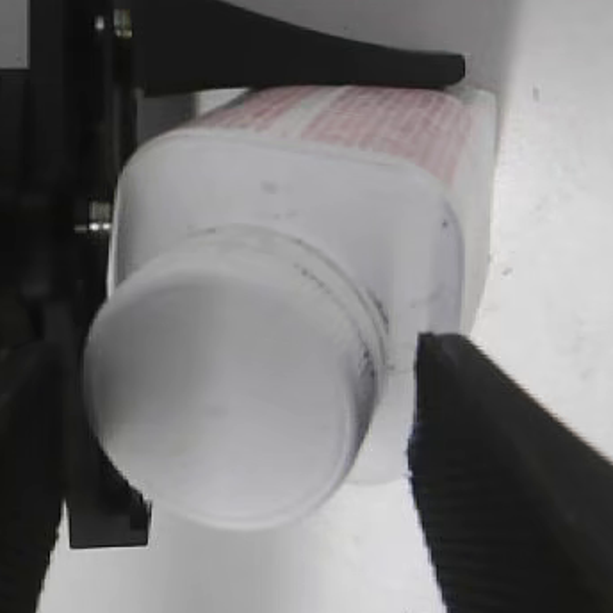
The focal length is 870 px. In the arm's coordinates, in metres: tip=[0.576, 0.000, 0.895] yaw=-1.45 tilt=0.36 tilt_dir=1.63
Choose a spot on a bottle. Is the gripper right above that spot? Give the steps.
Bottle: at (302, 232)
Spot straight below the gripper: (240, 401)
Gap right in the picture ≈ 0.006 m
Gap up in the picture ≈ 0.022 m
Picture right, in the arm's axes = (cos(yaw), sin(yaw)) = (cos(-1.45), sin(-1.45)) = (0.121, -0.993)
Picture up, in the arm's axes = (-sin(yaw), cos(yaw)) = (0.993, 0.121)
Move = gap right × picture right + gap up × picture up = 0.006 × (0.121, -0.993) + 0.022 × (0.993, 0.121) = (0.023, -0.003) m
New position = tip + move = (0.576, 0.000) + (0.023, -0.003) = (0.599, -0.003) m
Length of the move = √(0.023² + (-0.003)²) = 0.023 m
Lined up (within 0.02 m)? 0.023 ≥ 0.02, so no
